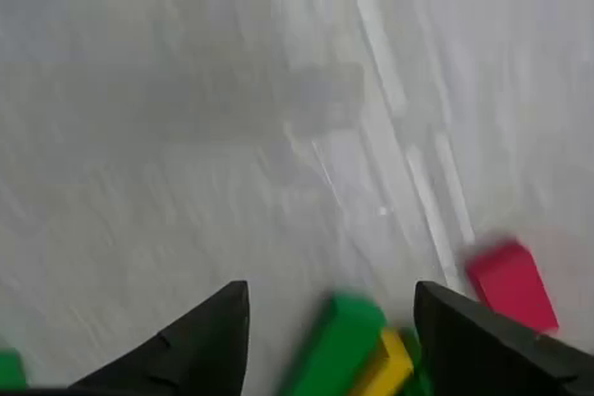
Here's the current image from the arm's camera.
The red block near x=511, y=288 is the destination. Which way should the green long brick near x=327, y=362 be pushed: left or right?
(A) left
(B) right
B
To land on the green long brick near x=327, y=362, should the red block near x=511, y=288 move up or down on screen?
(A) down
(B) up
A
